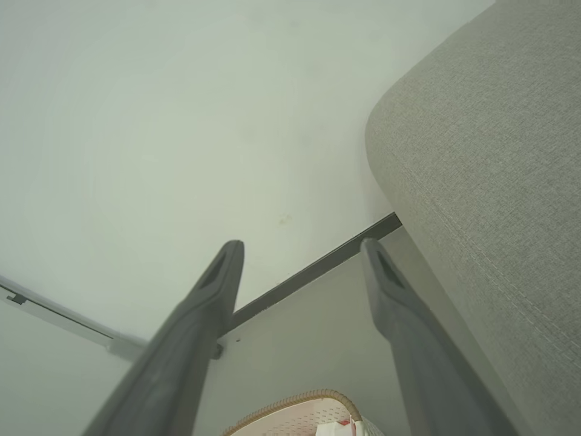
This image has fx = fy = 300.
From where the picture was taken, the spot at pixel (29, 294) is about 77.2 centimeters away.
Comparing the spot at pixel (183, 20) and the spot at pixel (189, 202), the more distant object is the spot at pixel (189, 202).
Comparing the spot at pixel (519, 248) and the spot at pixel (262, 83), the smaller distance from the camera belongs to the spot at pixel (519, 248).
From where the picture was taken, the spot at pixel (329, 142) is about 57.9 centimeters away.
